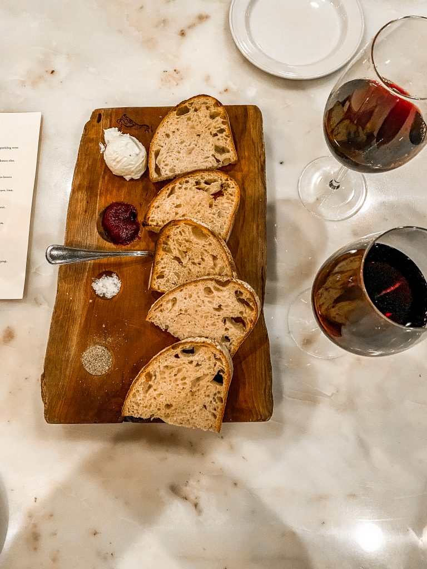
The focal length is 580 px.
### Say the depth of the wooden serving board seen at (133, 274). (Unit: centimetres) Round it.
I'd say 65 centimetres.

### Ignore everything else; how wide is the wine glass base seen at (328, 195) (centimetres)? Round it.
Around 8 centimetres, I'd say.

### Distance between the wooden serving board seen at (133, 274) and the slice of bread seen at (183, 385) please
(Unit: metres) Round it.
It's about 0.14 metres.

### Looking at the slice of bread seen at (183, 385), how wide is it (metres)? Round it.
It's about 0.09 metres across.

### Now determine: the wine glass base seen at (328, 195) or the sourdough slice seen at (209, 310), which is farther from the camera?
The wine glass base, it's more distant.

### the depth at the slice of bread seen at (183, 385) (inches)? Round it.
Estimated at 24 inches.

